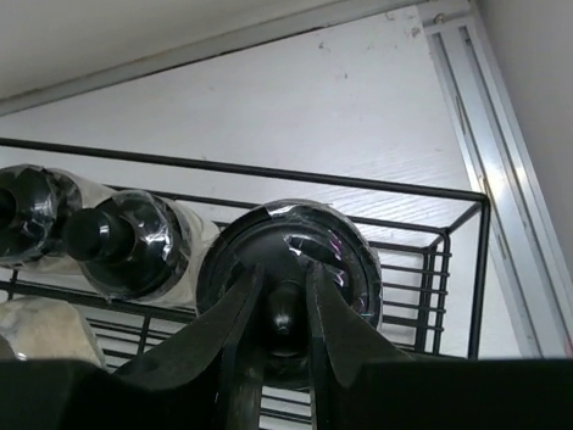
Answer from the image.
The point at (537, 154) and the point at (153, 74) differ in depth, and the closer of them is the point at (537, 154).
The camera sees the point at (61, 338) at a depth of 314 millimetres.
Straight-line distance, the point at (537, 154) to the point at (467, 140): 71 millimetres.
